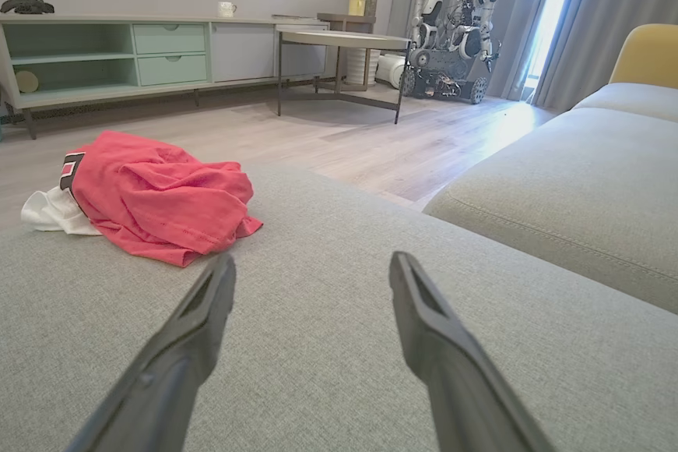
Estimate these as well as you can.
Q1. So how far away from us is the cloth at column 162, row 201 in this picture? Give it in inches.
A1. 13.4 inches

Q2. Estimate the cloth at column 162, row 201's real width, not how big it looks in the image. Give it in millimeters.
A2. 197 millimeters

